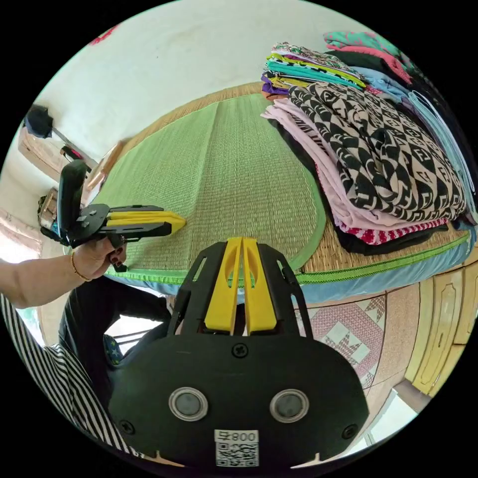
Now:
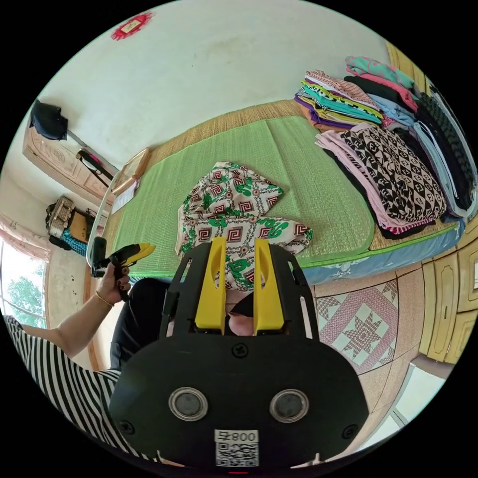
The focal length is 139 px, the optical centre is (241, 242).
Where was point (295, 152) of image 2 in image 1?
[230, 129]
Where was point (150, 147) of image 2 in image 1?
[123, 140]
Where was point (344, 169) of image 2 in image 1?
[289, 138]
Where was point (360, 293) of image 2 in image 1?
[335, 309]
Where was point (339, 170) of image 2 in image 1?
[282, 140]
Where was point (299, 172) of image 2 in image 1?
[223, 150]
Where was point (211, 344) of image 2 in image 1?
on the gripper
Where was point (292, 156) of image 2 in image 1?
[224, 133]
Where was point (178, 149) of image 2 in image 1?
[140, 141]
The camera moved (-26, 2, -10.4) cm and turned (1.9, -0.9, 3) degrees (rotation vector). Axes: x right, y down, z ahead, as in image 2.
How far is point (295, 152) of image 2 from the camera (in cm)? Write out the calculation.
In image 1: (230, 129)
Lens distortion: too large to triangulate
Depth by eye ≈ 46.3 cm
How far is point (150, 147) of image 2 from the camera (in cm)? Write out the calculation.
In image 1: (123, 140)
Lens distortion: too large to triangulate
Depth by eye ≈ 88.0 cm
